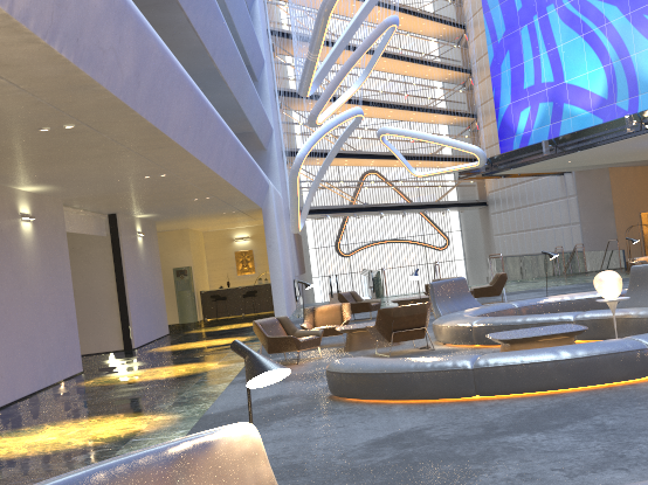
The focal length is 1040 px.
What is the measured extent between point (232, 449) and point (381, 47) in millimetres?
27264

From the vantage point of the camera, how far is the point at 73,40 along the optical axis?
847cm

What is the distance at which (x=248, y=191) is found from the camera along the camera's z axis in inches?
1025

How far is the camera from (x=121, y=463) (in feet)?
11.3

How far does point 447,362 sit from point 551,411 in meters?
1.60

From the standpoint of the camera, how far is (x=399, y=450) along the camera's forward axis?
323 inches

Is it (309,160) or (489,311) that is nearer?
(489,311)

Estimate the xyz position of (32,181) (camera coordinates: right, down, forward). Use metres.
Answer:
(-4.74, -0.99, 16.96)

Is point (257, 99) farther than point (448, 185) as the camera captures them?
No

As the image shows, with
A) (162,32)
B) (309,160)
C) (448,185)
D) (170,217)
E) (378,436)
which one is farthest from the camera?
(448,185)

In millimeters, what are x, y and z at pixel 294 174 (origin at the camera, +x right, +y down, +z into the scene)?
(-918, -2099, 32137)

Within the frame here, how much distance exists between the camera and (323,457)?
8322 mm

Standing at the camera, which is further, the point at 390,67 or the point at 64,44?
the point at 390,67

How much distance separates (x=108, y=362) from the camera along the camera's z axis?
2235cm

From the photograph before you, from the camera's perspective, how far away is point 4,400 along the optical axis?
1570 cm

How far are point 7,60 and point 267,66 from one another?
1248 inches

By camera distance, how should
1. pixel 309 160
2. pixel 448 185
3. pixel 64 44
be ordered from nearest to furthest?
pixel 64 44
pixel 309 160
pixel 448 185

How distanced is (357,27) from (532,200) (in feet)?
83.9

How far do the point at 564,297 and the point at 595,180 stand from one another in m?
27.8

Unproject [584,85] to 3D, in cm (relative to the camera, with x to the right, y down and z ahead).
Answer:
(875, -527, 3468)

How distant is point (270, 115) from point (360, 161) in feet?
41.0

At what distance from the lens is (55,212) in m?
20.0

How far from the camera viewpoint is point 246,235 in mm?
42880
